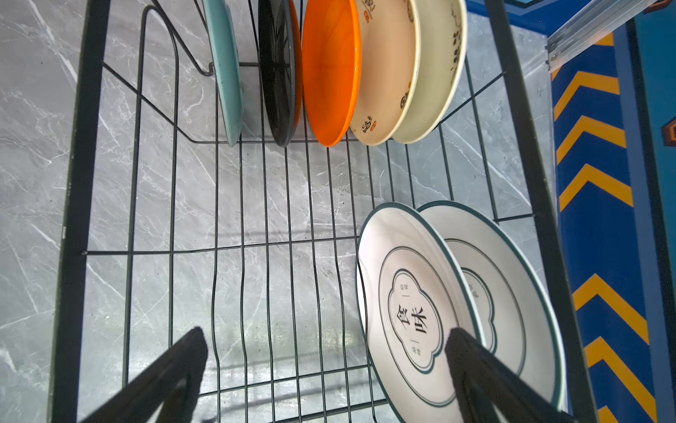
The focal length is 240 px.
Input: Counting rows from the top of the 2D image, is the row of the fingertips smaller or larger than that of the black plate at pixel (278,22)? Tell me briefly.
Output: The row number is larger for the fingertips.
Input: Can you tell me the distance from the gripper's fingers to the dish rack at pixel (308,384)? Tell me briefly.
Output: About 22.7 cm straight-line.
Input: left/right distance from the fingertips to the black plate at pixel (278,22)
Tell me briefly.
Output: 4.0 cm to the left, more or less.
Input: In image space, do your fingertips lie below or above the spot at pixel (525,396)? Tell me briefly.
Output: The fingertips appear above the spot at pixel (525,396) in the photo.
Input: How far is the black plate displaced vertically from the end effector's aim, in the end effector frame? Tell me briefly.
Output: About 12.6 cm up.
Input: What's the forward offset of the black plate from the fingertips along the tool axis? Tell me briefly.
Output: Close to 18.3 cm.
